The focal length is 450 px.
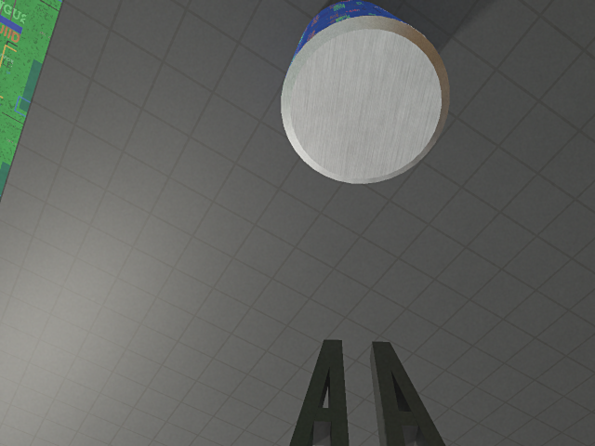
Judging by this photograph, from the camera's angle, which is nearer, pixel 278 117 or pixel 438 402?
pixel 278 117

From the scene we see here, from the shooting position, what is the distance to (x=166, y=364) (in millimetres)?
421

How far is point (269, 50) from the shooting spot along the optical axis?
11.11 inches

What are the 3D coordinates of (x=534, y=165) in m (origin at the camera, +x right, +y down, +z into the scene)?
(0.161, -0.039, 0.308)

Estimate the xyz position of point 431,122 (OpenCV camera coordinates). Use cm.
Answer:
(5.2, -3.9, 17.6)

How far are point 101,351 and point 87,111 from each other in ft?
0.744

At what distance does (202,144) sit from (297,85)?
0.516ft

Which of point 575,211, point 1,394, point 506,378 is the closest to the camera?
point 575,211

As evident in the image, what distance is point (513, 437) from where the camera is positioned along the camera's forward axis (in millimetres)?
442

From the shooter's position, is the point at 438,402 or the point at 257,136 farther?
the point at 438,402

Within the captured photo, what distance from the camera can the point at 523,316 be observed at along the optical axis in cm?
37.0

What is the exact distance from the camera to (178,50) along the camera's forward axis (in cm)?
28.5

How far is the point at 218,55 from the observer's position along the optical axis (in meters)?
0.285

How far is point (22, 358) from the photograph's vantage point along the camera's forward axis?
0.428m

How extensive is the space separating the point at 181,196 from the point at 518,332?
0.296 metres

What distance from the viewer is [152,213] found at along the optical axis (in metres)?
0.343

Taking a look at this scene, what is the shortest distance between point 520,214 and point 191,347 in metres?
0.295
